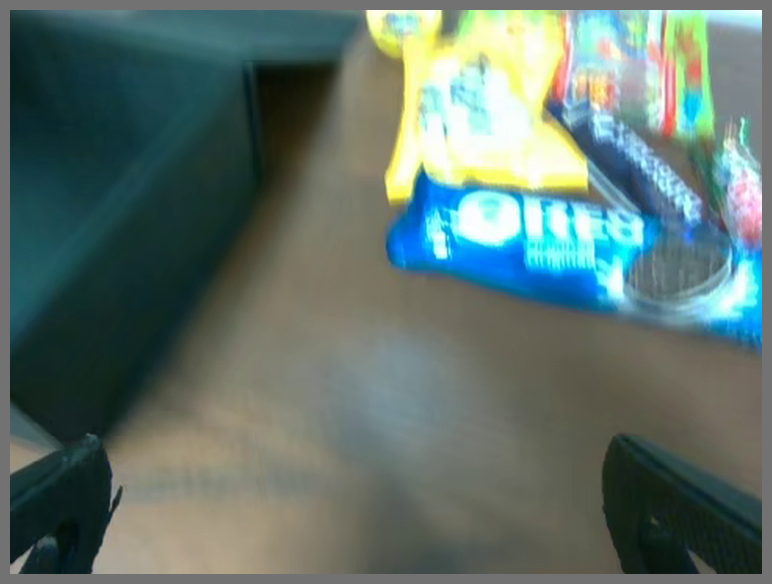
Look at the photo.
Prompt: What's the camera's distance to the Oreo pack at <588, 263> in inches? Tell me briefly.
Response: The depth is 9.4 inches.

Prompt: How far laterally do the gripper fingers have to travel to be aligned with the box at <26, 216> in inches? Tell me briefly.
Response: Just about 7.2 inches left.

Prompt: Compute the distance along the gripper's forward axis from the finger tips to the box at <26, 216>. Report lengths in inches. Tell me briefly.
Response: 7.9 inches in the pointing direction.

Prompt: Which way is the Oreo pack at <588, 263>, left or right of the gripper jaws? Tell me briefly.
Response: Going by the photo, right.

